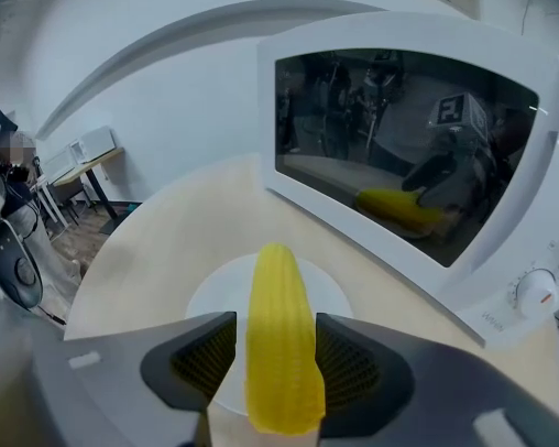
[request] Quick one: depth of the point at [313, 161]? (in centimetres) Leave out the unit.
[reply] 22
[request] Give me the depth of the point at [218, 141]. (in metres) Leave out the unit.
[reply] 1.12
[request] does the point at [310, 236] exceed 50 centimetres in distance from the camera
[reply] nope
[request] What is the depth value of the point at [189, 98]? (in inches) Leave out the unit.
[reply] 37
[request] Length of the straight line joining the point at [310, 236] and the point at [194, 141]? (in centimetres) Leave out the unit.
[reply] 131
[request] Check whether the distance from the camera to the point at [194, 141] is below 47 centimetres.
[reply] nope
